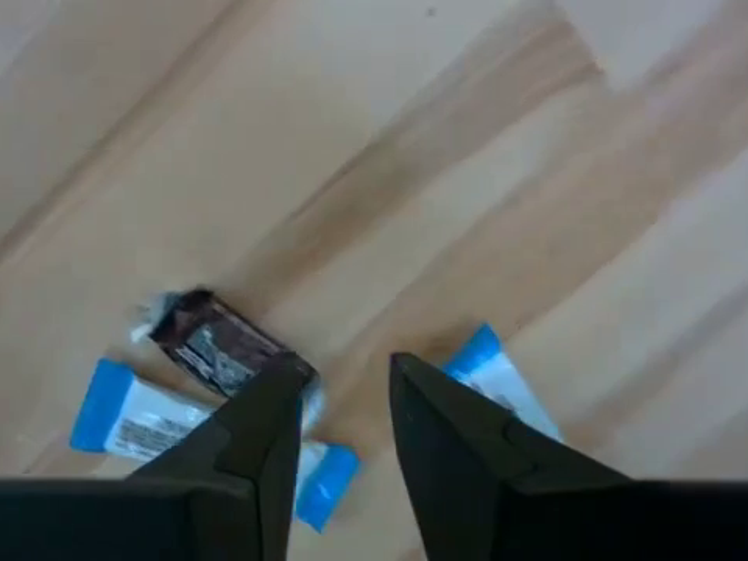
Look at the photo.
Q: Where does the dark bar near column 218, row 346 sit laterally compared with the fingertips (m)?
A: left 0.037 meters
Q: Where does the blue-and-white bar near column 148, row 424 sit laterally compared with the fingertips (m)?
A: left 0.060 meters
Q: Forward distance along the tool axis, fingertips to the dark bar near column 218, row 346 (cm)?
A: around 5.0 centimeters
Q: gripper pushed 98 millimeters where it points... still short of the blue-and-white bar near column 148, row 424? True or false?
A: false
